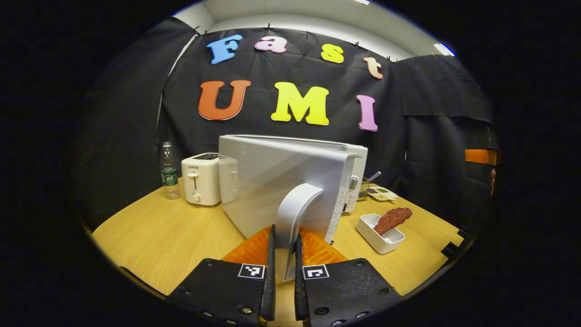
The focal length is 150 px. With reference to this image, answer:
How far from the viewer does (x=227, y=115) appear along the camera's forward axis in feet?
2.383

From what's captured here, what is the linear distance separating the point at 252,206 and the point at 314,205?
0.374ft

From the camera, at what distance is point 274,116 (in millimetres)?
789

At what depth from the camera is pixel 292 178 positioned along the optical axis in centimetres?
13.6

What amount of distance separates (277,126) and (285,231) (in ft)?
2.520

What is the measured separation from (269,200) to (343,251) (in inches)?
9.27

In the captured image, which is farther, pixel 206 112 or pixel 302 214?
pixel 206 112

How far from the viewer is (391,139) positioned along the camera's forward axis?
33.58 inches

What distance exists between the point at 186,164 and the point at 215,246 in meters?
0.276

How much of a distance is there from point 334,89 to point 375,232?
36.96 inches

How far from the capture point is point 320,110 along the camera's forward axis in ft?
2.688

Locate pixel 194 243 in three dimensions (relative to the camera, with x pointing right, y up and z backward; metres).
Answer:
(-0.202, -0.189, -0.220)

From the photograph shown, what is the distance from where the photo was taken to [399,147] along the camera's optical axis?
2.826ft

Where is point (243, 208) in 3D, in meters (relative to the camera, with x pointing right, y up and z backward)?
(-0.076, -0.081, -0.227)

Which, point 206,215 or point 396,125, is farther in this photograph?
point 396,125

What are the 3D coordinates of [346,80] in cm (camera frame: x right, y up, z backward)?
(40.3, 68.0, -79.1)

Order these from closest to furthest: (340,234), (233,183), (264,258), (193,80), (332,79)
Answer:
(264,258), (233,183), (340,234), (193,80), (332,79)

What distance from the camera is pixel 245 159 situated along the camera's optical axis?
0.199m

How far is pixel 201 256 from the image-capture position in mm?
188

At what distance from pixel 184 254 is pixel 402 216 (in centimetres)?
51.1

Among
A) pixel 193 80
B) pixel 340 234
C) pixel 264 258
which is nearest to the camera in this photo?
pixel 264 258

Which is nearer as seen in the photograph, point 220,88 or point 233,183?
point 233,183

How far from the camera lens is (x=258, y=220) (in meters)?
0.189
